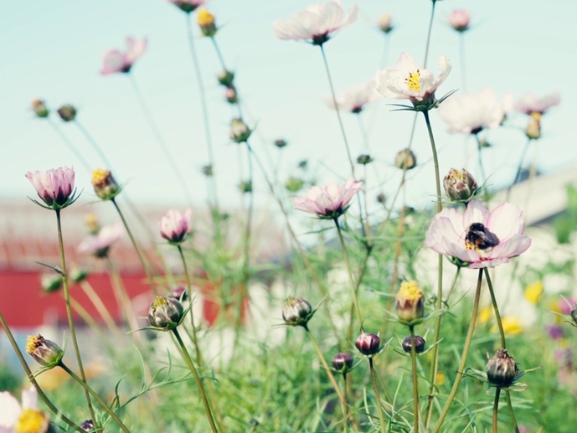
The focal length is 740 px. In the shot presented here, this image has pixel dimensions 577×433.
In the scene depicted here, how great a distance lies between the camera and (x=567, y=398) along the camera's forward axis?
1143mm

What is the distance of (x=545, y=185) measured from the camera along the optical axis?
18.2 ft

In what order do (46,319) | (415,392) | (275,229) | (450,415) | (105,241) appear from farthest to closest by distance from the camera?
1. (46,319)
2. (275,229)
3. (105,241)
4. (450,415)
5. (415,392)

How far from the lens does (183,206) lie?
32.8ft

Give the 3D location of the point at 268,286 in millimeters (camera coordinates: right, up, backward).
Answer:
(-33, -117, -1257)

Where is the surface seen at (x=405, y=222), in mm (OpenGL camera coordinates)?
(162, -8, -1014)

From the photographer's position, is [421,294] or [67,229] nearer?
[421,294]

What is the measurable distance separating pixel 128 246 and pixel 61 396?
863 centimetres

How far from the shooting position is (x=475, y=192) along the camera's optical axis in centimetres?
59

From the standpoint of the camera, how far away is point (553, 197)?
5098 mm

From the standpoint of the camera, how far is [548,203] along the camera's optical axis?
16.6ft

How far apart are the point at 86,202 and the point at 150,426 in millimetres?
557

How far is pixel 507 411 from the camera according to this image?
95cm

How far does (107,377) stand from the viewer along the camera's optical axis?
2.18m

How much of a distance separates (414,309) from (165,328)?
186 millimetres

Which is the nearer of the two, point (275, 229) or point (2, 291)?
point (275, 229)

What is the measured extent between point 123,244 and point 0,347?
217cm

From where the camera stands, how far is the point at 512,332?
111 centimetres

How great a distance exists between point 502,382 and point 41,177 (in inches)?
15.4

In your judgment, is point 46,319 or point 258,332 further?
point 46,319

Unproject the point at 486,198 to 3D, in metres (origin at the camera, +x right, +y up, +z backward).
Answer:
(0.26, 0.02, -0.97)

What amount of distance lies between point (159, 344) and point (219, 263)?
238 mm

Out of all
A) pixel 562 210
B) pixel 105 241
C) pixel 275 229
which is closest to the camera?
pixel 105 241
